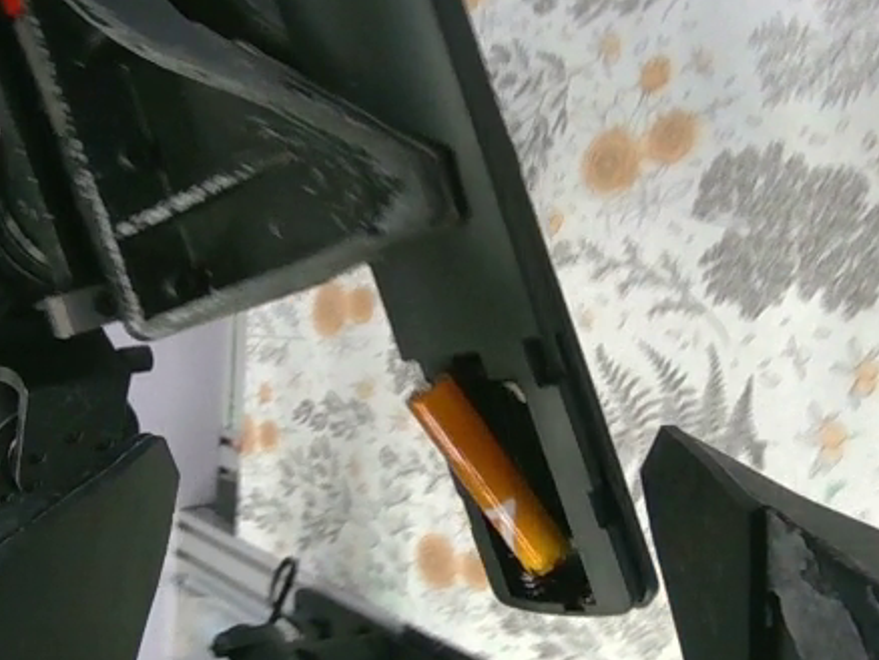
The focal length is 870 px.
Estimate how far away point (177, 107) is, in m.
0.184
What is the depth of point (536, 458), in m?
0.163
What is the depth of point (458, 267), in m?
0.157
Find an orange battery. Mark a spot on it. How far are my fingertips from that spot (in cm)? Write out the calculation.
Where the fingertips would meet: at (408, 452), depth ~ 14.9 cm
Orange battery: at (490, 476), depth ~ 16.4 cm
Forward = object depth - fingertip depth = 16.4 - 14.9 = 1.5 cm
Right of the fingertips ~ 1.5 cm
Down from the fingertips ~ 0.6 cm
Distance = sqrt(forward**2 + right**2 + down**2) = sqrt(1.5**2 + 1.5**2 + 0.6**2) = 2.2 cm
